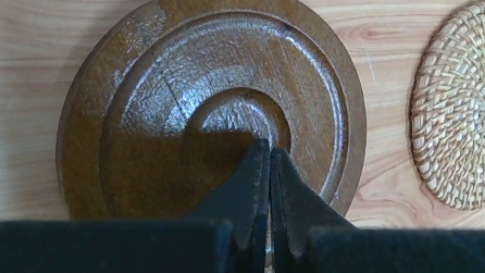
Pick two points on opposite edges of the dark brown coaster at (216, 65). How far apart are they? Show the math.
True size ≈ 10.2 cm
Edges: (65, 103), (362, 96)
Apparent size = √((362 - 65)² + (103 - 96)²) = 297 px
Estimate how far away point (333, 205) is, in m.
0.16
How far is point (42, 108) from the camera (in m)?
0.12
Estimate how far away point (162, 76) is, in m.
0.13
